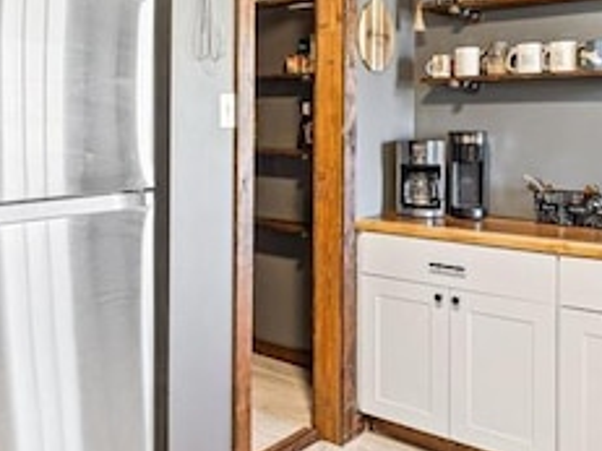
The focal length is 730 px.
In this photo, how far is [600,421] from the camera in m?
2.72

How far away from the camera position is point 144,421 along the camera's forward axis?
220cm

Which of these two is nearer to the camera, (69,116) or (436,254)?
(69,116)

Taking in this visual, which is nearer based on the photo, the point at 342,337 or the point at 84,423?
the point at 84,423

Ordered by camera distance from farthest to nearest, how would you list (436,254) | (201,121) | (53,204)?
(436,254) > (201,121) > (53,204)

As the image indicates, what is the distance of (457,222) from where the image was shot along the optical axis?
126 inches

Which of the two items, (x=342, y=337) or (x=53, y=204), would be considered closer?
(x=53, y=204)

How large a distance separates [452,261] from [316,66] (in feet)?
3.19

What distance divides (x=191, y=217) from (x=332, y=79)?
1045mm

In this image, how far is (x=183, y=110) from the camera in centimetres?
229

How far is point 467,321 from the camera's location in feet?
9.66

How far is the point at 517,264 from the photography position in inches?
110

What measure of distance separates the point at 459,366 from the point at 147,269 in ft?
4.60

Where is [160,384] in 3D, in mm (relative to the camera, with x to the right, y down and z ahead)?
(-456, 488, 2334)

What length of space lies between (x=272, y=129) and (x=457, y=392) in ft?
5.67

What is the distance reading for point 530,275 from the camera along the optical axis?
9.13 feet

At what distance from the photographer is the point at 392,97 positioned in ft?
11.2

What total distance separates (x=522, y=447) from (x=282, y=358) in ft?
5.17

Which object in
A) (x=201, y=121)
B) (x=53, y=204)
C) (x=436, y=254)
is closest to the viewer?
(x=53, y=204)

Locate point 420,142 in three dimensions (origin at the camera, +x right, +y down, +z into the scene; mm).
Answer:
(504, -382, 3256)

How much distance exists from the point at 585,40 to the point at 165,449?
2.27 metres

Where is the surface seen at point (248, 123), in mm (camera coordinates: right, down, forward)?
(-196, -369, 2560)

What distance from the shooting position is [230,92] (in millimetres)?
2468
